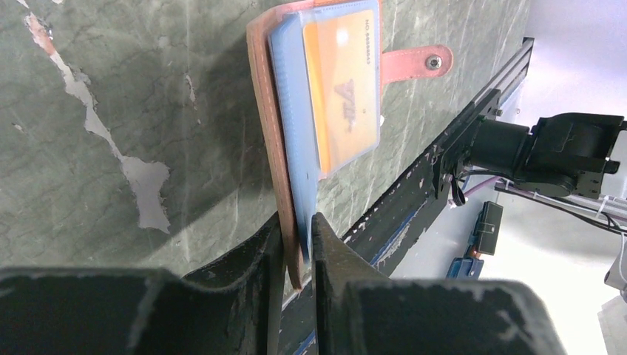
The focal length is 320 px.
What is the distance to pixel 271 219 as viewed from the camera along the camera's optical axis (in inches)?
5.22

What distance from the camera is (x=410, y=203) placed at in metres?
0.35

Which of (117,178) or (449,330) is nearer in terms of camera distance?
(449,330)

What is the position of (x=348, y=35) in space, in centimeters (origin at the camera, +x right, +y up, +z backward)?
(2.0, 8.0, -17.6)

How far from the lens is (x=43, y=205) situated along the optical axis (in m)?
0.10

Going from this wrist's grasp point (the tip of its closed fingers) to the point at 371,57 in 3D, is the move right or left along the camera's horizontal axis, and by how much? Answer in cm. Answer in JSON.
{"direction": "right", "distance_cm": 4.2}

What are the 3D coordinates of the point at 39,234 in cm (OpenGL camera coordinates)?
(-9.2, -1.8, -10.6)

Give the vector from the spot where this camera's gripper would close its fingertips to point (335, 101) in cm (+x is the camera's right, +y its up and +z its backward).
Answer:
(1.9, 6.3, -3.8)

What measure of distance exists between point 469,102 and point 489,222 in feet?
1.08

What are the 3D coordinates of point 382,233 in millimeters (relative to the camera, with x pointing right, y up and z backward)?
(70, -54, -318)

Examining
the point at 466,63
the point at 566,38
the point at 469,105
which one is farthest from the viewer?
the point at 566,38

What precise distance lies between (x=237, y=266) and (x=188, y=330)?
4.2cm

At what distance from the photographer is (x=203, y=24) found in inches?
4.93

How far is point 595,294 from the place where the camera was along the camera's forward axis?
0.76 metres

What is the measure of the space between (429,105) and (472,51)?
10.4cm

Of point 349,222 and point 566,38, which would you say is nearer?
point 349,222

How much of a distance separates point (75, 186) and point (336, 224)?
175 mm

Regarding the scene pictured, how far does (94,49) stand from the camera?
0.10m

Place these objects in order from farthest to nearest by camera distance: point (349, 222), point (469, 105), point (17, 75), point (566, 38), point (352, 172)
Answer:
point (566, 38) → point (469, 105) → point (349, 222) → point (352, 172) → point (17, 75)

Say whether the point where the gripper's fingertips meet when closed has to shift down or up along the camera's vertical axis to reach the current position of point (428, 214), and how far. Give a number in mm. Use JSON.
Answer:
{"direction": "down", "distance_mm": 26}

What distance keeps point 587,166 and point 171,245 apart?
38.4 cm

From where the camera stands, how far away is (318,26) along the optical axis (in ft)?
0.53

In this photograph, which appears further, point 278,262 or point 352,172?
point 352,172

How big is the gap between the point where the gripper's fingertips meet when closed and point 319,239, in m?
0.04

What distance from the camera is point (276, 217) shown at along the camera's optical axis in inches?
5.30

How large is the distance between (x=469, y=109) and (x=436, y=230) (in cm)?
17.1

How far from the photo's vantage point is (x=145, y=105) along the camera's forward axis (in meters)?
0.12
